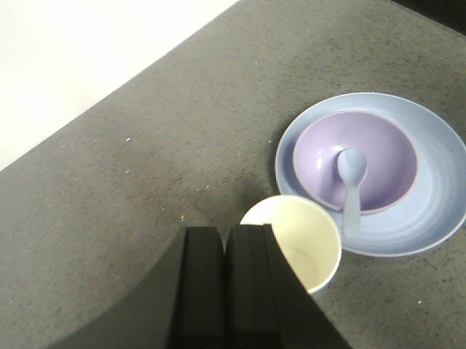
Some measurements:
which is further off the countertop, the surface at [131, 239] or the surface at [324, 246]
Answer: surface at [324, 246]
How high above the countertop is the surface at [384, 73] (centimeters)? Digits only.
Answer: 0.0
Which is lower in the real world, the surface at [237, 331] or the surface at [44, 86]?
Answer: surface at [44, 86]
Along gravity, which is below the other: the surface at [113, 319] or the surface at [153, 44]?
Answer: surface at [153, 44]
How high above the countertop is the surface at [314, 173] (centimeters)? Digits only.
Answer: 2.2
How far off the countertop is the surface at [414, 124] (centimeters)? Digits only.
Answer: 1.5
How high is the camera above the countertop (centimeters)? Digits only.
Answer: 43.0
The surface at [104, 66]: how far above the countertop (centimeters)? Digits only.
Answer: 4.5
